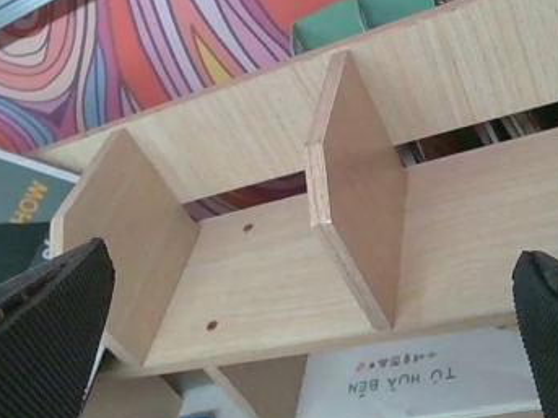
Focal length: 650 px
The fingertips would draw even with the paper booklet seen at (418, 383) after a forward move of 11 centimeters.
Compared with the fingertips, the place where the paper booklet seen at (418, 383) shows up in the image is lower.
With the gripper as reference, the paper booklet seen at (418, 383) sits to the right.
